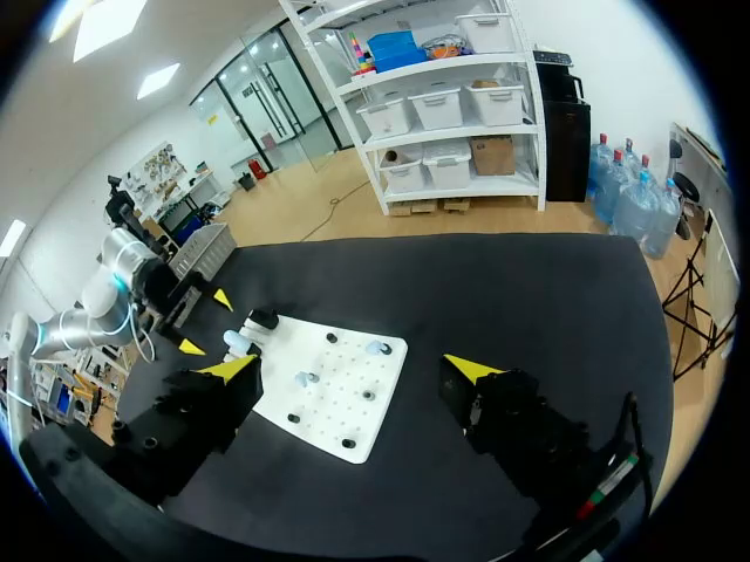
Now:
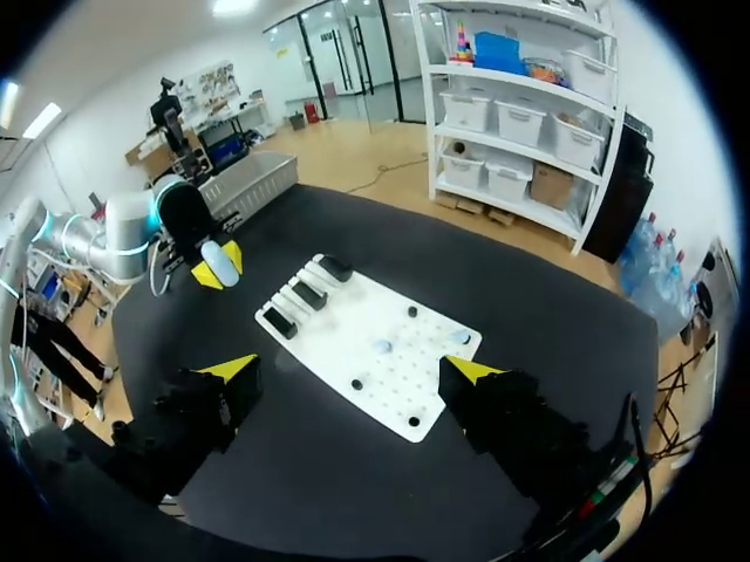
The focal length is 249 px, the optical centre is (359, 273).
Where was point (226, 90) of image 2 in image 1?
[172, 171]
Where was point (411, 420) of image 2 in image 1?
[345, 443]
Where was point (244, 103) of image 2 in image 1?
[192, 179]
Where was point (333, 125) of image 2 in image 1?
[280, 175]
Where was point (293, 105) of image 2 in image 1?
[239, 168]
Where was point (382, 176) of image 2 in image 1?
[335, 209]
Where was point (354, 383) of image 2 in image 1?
[290, 417]
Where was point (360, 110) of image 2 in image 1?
[300, 152]
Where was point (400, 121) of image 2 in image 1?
[339, 150]
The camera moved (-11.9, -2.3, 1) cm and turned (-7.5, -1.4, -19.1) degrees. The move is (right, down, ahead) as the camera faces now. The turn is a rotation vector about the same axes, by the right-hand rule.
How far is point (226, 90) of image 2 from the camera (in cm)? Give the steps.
Match in image 1: (172, 171)
Lens distortion: too large to triangulate
Depth by eye ≈ 273.1 cm
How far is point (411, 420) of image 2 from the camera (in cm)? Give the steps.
Match in image 1: (345, 443)
Lens distortion: too large to triangulate
Depth by eye ≈ 23.0 cm
